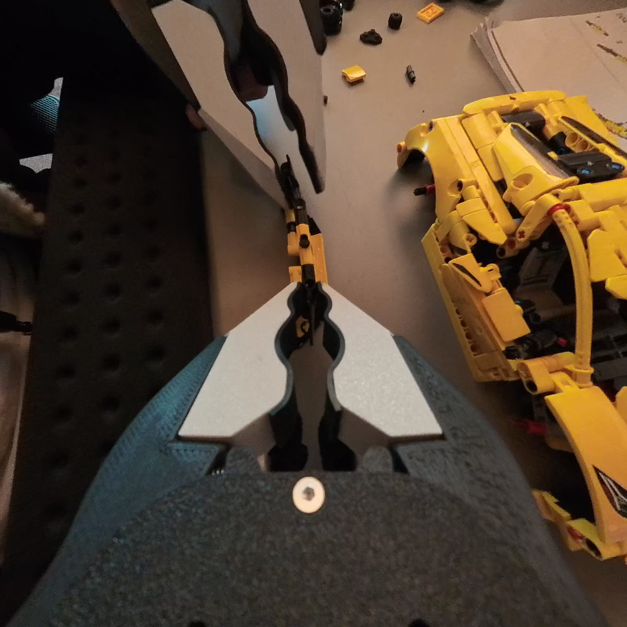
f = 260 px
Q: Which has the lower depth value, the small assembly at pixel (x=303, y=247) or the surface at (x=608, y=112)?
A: The small assembly at pixel (x=303, y=247)
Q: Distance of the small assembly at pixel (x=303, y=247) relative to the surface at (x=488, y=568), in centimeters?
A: ~13.9 cm
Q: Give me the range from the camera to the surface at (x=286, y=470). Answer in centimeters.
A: ~14.5 cm
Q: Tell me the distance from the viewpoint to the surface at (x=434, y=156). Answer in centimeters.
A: ~16.1 cm
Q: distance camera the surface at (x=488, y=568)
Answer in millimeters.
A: ~41 mm
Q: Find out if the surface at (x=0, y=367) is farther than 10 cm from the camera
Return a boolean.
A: True
